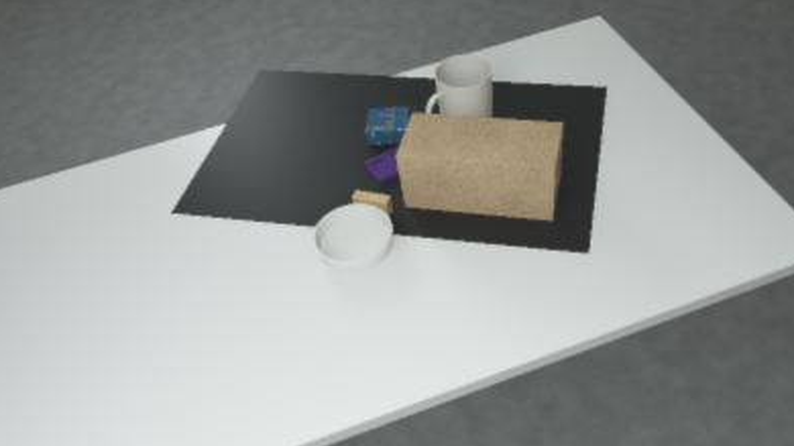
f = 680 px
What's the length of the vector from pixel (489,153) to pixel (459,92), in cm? About 17.0 centimeters
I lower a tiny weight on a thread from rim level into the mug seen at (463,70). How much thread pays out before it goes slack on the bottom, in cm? About 10.7 centimeters
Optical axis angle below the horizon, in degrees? About 45 deg
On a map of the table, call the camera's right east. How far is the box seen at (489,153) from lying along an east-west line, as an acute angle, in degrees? About 15 deg
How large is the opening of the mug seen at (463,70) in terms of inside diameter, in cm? About 9.3 centimeters
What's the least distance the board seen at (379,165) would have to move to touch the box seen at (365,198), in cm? About 5.2 centimeters
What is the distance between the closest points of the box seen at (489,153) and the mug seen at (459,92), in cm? About 4.5 centimeters
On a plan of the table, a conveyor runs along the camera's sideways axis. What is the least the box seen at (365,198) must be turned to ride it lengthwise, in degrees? About 21 deg
